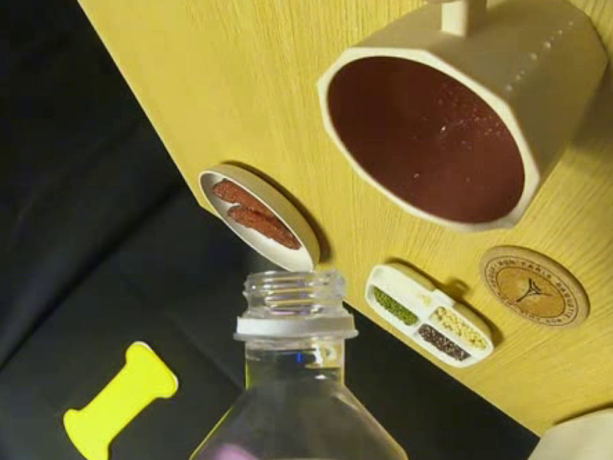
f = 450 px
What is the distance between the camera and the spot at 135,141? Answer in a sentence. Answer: As far as I can tell, the spot at 135,141 is 102.0 cm from the camera.
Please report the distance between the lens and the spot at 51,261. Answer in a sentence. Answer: The distance from the camera to the spot at 51,261 is 98.8 cm.
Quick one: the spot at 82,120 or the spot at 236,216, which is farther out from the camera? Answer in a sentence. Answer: In terms of distance to the camera, between the spot at 236,216 and the spot at 82,120 the larger belongs to the spot at 82,120.
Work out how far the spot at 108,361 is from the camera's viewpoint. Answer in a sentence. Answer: The distance from the camera to the spot at 108,361 is 86.4 cm.
